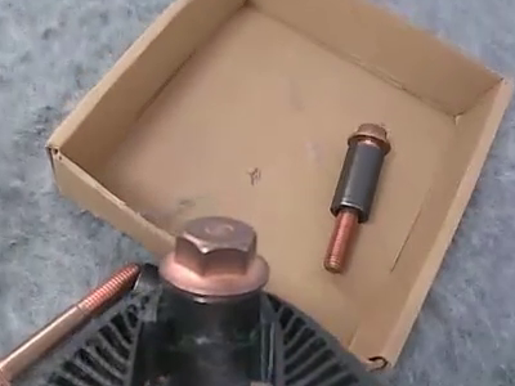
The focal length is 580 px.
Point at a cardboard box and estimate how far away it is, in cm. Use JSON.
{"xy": [227, 113], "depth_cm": 29.0}
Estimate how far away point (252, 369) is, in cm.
11.7
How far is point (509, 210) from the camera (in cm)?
29.2
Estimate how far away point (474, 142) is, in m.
0.263
